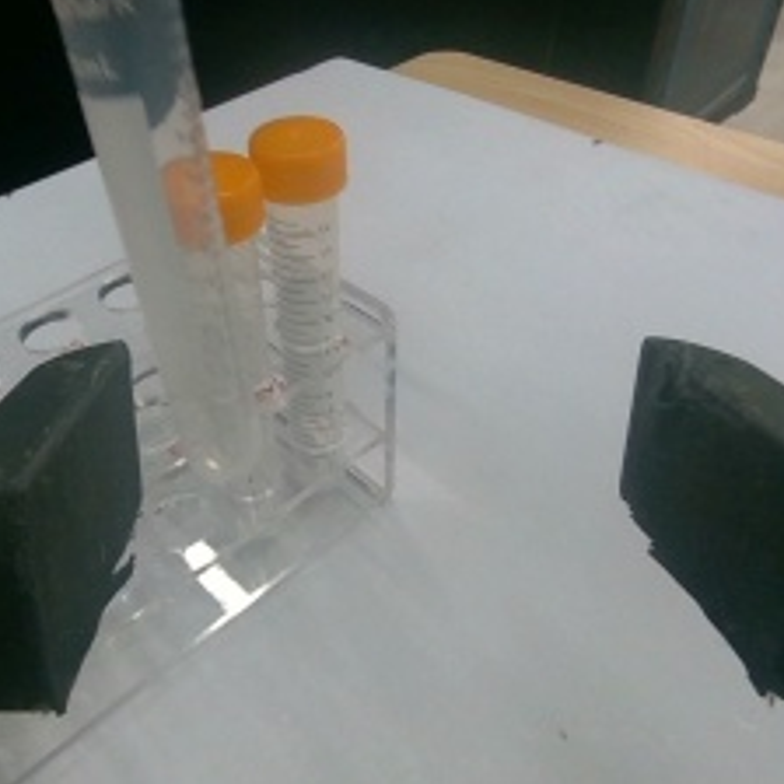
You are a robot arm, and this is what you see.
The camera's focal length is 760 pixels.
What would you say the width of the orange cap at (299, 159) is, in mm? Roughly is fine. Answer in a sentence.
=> A grasp on the orange cap at (299, 159) requires a jaw opening of about 19 mm.
